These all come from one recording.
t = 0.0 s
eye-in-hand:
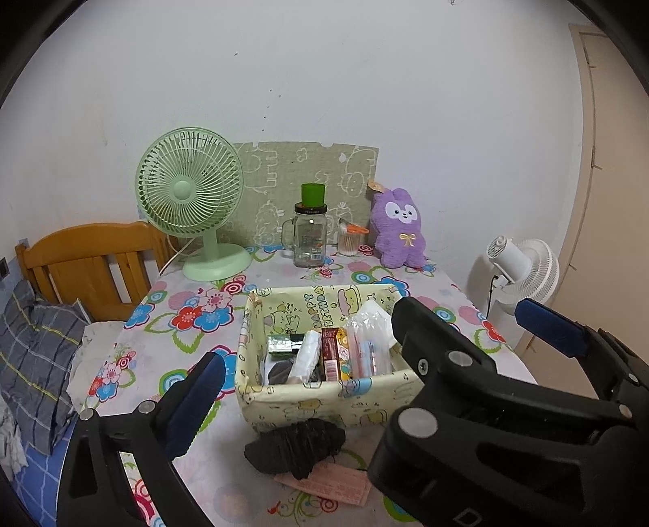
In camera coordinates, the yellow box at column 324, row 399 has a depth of 19cm.
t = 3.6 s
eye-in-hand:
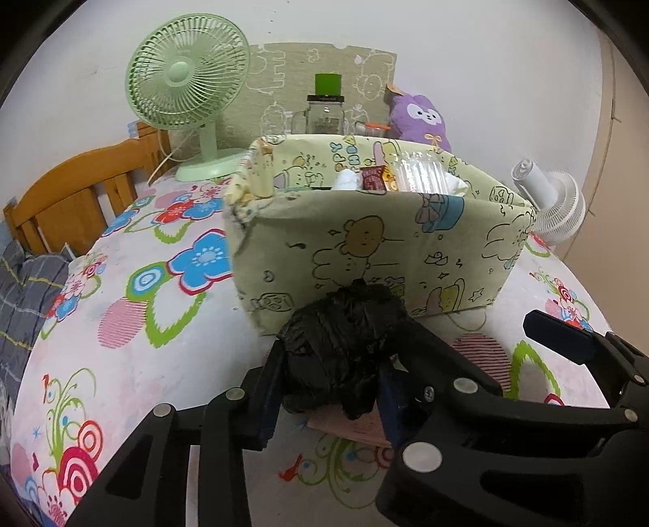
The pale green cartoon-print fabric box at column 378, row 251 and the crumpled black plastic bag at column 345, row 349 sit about 5cm from each other.
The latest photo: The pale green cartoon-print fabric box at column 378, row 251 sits 12cm from the camera.
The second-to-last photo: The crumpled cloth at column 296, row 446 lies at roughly 19cm from the camera.
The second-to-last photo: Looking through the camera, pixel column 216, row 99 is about 45cm away.
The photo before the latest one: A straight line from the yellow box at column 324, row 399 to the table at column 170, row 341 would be 29cm long.
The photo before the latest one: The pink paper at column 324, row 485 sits 18cm from the camera.
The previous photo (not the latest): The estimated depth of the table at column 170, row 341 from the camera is 34cm.
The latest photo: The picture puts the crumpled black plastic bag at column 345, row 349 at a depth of 10cm.
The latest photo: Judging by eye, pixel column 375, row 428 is 11cm from the camera.
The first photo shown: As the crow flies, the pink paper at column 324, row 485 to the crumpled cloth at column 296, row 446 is 5cm.
